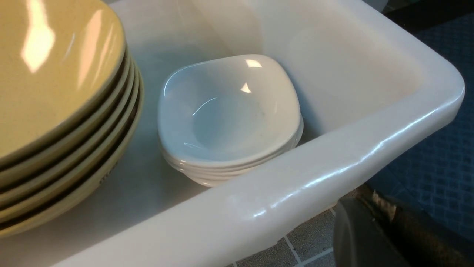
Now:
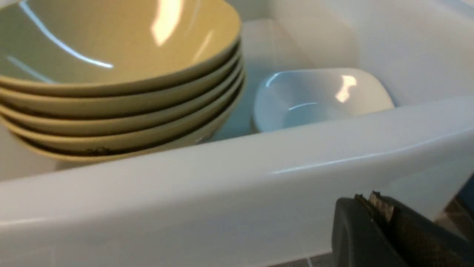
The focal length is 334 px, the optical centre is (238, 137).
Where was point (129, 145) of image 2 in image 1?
[19, 213]
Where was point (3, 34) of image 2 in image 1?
out of view
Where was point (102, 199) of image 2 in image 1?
out of view
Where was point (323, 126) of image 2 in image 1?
[208, 192]
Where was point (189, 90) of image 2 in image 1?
[69, 142]
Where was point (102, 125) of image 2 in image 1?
out of view
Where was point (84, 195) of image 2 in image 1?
out of view
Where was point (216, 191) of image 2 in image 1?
out of view
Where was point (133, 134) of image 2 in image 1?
[17, 204]
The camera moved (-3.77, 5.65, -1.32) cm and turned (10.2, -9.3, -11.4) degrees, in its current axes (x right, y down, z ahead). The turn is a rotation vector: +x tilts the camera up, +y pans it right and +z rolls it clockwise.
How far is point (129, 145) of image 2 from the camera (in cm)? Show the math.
Match in image 1: (19, 213)
Lens distortion: small
Corrected for the turn = (19, 213) rotated by (-10.2, 9.3, 11.4) degrees = (66, 230)
Parallax in y = 230 - 145 = 85 px
Pixels from centre = 230 - 137 = 93 px
Depth = (focal length · move down - pixels from centre · move ahead) / parallax = (334 · 5.65 - 93 · (-1.32)) / 85 = (1887.1 - (-122.76)) / 85 = 2009.86 / 85 = 23.6 cm
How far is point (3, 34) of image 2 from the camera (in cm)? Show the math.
Match in image 1: out of view, so can't triangulate
Depth ≈ 28.4 cm
